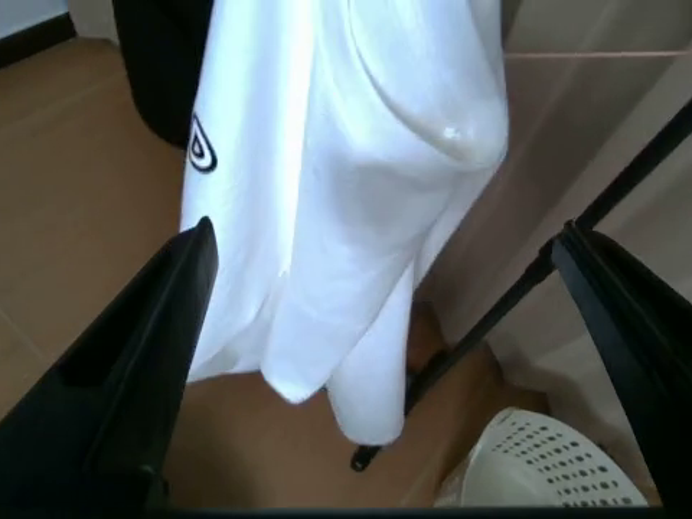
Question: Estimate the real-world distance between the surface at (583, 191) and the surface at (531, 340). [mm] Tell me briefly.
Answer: Best guess: 508 millimeters.

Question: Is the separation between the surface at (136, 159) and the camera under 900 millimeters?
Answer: no

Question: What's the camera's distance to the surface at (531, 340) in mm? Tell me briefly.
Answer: Estimated at 1130 millimeters.

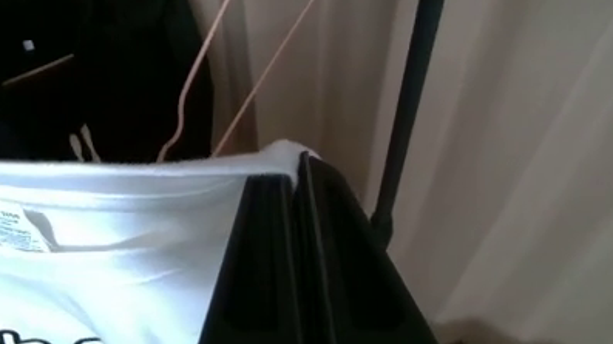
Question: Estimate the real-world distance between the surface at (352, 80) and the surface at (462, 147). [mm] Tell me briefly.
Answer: Best guess: 223 millimeters.

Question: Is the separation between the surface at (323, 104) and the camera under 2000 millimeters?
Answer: yes

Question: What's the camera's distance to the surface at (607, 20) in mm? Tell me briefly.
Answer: Estimated at 624 millimeters.

